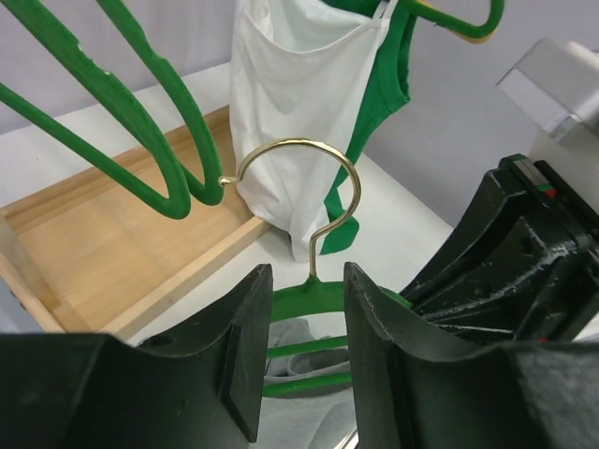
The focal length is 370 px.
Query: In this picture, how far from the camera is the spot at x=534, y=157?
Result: 7.1 in
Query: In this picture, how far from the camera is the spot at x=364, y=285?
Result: 4.5 in
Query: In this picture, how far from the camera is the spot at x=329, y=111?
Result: 18.6 in
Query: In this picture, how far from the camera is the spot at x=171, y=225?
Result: 22.9 in
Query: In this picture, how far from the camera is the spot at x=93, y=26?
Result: 23.6 in
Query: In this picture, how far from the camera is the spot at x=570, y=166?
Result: 6.1 in
